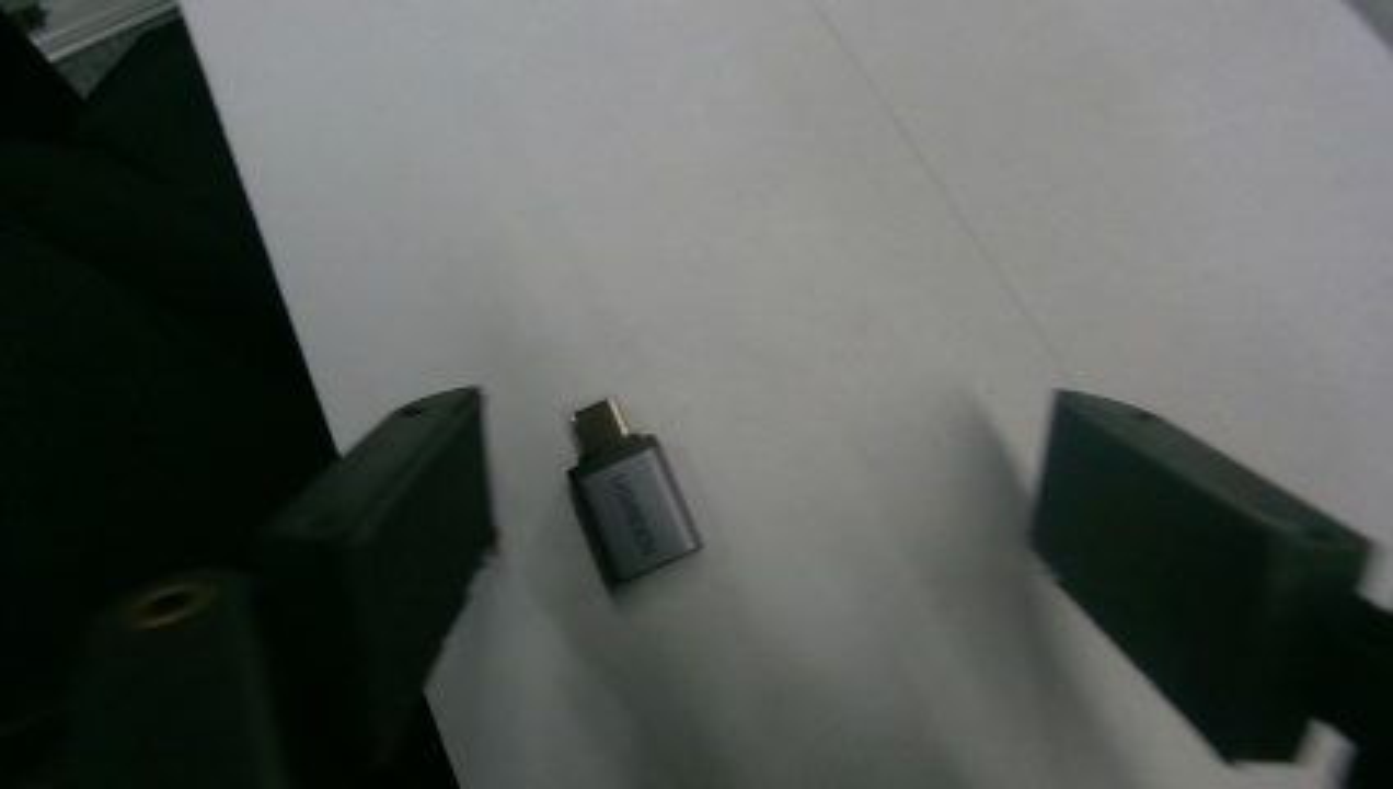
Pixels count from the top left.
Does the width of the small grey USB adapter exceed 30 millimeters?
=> No
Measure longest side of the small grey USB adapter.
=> I'd say 27 millimeters.
